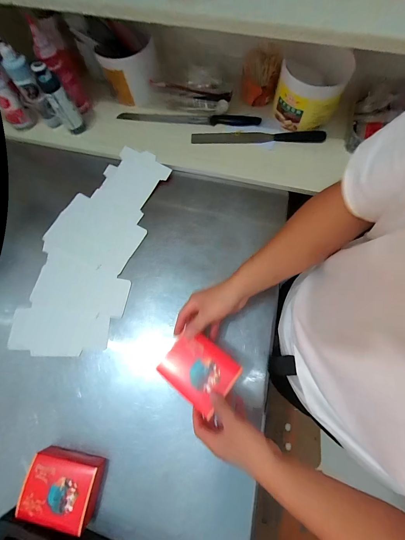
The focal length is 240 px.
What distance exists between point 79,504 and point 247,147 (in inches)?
30.52

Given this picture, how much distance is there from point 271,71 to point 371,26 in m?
0.241

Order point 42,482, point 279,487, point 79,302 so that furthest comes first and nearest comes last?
point 79,302
point 42,482
point 279,487

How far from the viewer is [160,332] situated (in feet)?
1.657

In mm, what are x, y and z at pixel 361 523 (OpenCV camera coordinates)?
(156, 249, 240)

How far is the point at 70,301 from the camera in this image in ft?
1.706

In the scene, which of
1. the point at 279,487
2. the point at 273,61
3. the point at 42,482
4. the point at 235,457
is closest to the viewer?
the point at 279,487

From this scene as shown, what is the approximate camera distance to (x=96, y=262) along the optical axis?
542 mm

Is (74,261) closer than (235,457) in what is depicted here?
No

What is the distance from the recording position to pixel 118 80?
569 millimetres

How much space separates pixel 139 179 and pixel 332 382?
0.542 m

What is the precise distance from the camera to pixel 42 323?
1.657 ft

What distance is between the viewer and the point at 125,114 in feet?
2.087

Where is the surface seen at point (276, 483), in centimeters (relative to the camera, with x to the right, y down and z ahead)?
(8.5, 24.3, 27.9)

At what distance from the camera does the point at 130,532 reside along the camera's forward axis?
403 millimetres

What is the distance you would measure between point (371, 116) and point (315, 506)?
0.738 meters

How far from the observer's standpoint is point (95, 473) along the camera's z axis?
1.344ft

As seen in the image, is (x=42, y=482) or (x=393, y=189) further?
(x=42, y=482)

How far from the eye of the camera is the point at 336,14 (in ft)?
1.277

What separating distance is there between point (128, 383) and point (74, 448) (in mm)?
142

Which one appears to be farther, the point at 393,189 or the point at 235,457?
the point at 235,457

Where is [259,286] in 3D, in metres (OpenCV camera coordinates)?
(0.087, 0.026, 0.370)

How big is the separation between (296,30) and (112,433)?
2.305 feet
